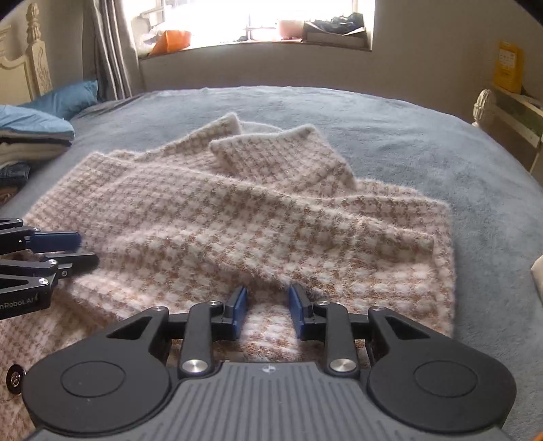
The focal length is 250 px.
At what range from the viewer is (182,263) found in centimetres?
14.0

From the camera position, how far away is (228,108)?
0.49m

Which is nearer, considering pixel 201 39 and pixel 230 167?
pixel 230 167

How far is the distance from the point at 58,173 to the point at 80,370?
1.534 feet

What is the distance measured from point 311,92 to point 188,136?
42.1 centimetres

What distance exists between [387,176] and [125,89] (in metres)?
1.63

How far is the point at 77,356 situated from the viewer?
0.161ft

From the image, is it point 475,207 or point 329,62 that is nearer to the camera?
point 475,207

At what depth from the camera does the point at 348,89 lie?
117.2 cm

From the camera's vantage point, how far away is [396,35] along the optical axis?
0.90 meters

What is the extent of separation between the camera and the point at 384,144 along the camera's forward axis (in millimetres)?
339

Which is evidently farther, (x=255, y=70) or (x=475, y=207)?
(x=255, y=70)

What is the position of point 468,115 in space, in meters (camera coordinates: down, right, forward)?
(-0.648, 1.127, 0.989)

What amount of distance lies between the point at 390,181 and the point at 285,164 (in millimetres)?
125

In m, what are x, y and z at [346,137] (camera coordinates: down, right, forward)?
(-0.141, 0.117, 0.357)

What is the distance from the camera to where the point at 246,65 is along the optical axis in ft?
3.92

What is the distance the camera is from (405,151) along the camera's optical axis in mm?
329

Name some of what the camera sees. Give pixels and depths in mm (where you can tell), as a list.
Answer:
- blue pillow (68, 95)
- sweater (255, 210): 161 mm
- cluttered windowsill (255, 41): 1104 mm
